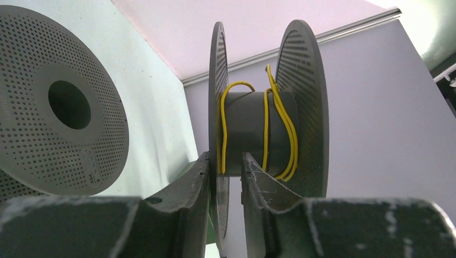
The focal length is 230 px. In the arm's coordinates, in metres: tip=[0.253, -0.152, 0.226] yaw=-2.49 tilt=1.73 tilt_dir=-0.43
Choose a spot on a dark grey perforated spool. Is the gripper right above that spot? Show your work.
Dark grey perforated spool: pixel (64, 127)
Where the gripper would land: (227, 158)
Gap right in the image ≈ -0.046 m
Gap up in the image ≈ 0.080 m
Image right, in the arm's axes = (cos(yaw), sin(yaw)) = (cos(-2.49), sin(-2.49)) = (-0.795, -0.606)
Image up, in the arm's axes = (-sin(yaw), cos(yaw)) = (0.606, -0.795)
Move = gap right × image right + gap up × image up = -0.046 × (-0.795, -0.606) + 0.080 × (0.606, -0.795) = (0.085, -0.036) m
Goal = tip + move = (0.253, -0.152) + (0.085, -0.036) = (0.338, -0.188) m
Distance to move = √(0.085² + (-0.036)²) = 0.092 m
Lined up (within 0.02 m)? 0.092 ≥ 0.02, so no
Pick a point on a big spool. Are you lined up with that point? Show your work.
Big spool: pixel (299, 75)
Where the gripper would land: (227, 158)
Gap right in the image ≈ -0.026 m (as if seen from straight overhead; perspective puts the point's pixel right of the landing spot)
Gap up in the image ≈ 0.049 m
Image right, in the arm's axes = (cos(yaw), sin(yaw)) = (cos(-2.49), sin(-2.49)) = (-0.795, -0.606)
Image up, in the arm's axes = (-sin(yaw), cos(yaw)) = (0.606, -0.795)
Move = gap right × image right + gap up × image up = -0.026 × (-0.795, -0.606) + 0.049 × (0.606, -0.795) = (0.050, -0.023) m
Goal = tip + move = (0.253, -0.152) + (0.050, -0.023) = (0.303, -0.175) m
Distance to move = √(0.050² + (-0.023)²) = 0.055 m
Lined up (within 0.02 m)? 0.055 ≥ 0.02, so no
